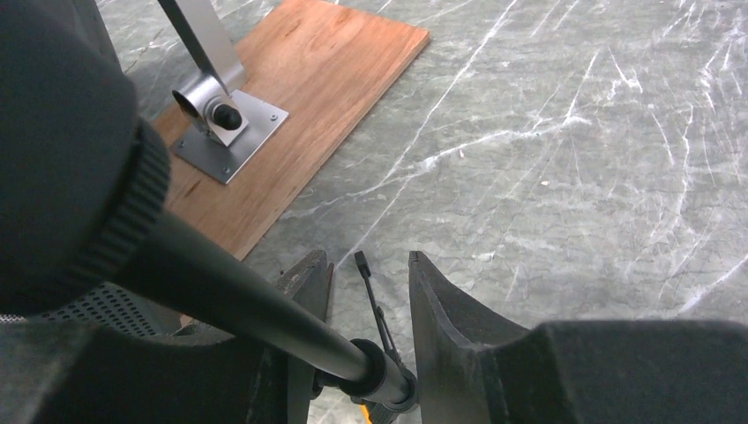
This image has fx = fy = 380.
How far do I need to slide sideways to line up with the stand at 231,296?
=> 16 mm to the left or so.
